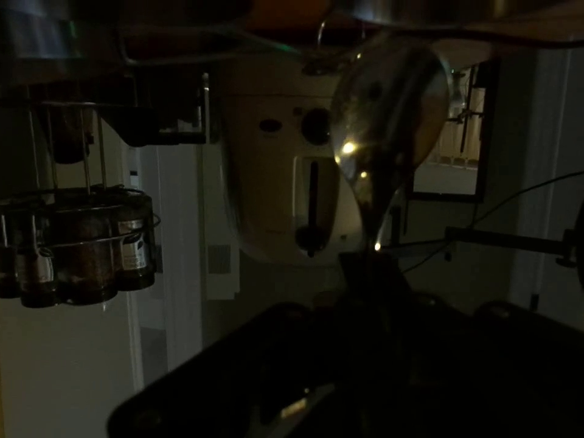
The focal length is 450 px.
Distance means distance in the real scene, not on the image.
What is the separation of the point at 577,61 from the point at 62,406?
7.174 feet

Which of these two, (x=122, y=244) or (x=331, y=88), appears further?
(x=122, y=244)

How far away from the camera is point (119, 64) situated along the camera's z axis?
174mm

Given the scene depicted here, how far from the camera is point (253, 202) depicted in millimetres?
349

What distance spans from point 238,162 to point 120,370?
66.8 centimetres

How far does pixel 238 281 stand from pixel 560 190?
60.61 inches

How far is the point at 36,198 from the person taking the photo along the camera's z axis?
44.8cm

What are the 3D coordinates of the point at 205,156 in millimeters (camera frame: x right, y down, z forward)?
(-340, -249, 1762)

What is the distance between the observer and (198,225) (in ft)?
5.853

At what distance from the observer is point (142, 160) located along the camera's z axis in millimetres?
1706

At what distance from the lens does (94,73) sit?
0.185m

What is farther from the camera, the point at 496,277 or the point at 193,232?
the point at 496,277

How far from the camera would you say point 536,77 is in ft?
6.774

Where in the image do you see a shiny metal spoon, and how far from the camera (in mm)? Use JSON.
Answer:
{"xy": [391, 112], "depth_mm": 128}

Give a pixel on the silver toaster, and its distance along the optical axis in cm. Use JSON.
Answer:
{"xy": [272, 189], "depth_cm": 33.8}

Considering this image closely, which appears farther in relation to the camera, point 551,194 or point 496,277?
point 496,277

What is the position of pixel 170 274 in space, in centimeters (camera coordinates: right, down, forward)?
(-48.9, 22.2, 179.1)

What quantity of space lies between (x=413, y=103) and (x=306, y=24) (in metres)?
0.173

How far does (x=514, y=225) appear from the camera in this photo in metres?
2.301
